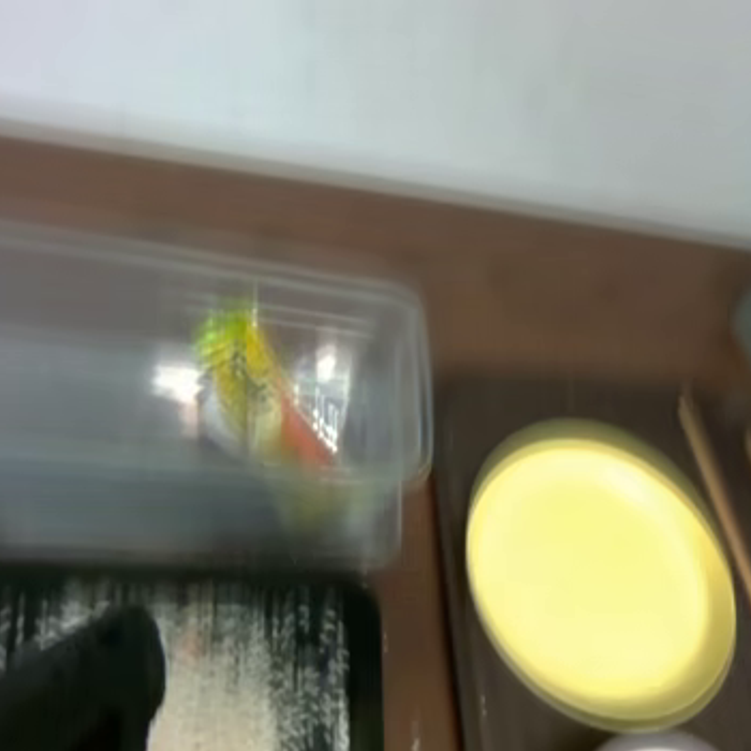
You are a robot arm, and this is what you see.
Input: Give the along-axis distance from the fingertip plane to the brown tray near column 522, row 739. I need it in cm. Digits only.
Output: 18.7
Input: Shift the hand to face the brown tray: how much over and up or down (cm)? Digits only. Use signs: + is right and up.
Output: [3.6, -26.9]
